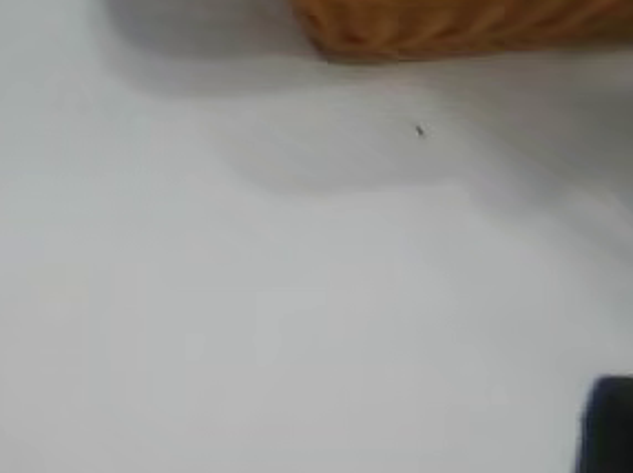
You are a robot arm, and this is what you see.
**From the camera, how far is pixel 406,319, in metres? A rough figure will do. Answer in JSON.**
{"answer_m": 0.38}

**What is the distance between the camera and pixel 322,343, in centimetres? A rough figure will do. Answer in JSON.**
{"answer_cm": 37}

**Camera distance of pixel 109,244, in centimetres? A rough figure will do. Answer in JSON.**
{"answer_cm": 38}

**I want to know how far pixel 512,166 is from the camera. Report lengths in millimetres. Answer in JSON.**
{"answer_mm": 421}

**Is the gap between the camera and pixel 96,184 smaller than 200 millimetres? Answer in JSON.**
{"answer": false}

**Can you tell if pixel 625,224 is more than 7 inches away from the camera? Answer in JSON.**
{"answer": true}

